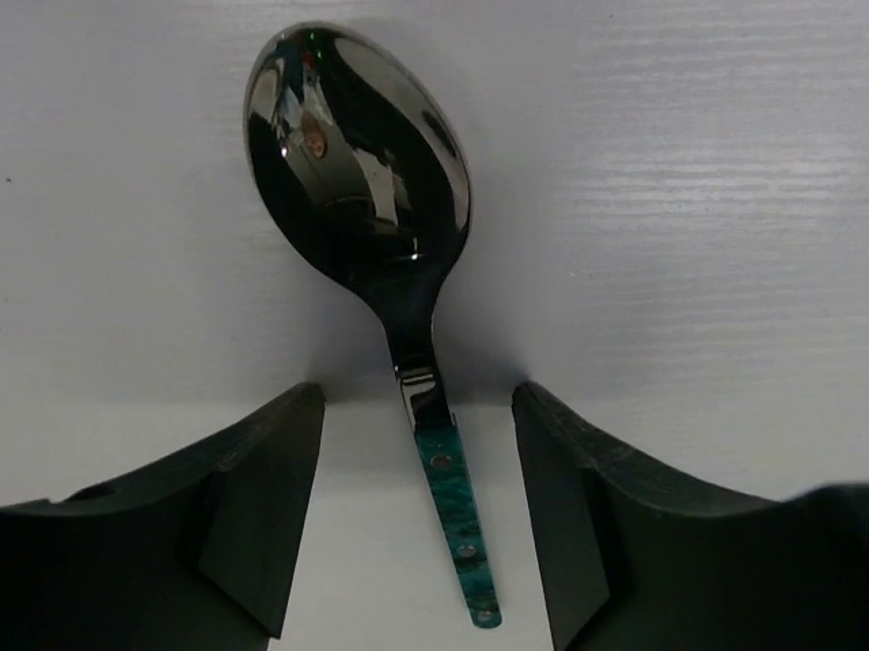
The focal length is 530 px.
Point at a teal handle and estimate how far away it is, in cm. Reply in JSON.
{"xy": [439, 444], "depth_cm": 14.6}
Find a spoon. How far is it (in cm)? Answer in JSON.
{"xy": [355, 156], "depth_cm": 9.6}
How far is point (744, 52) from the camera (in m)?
0.098
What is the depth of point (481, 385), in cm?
14.3
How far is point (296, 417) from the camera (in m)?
0.126
